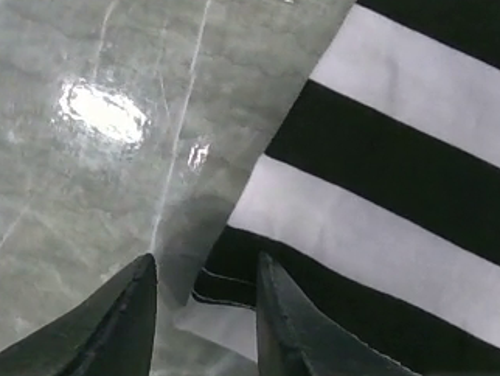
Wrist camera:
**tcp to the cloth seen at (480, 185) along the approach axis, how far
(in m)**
Approx. 0.008 m.

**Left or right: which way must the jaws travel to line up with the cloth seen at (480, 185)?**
Right.

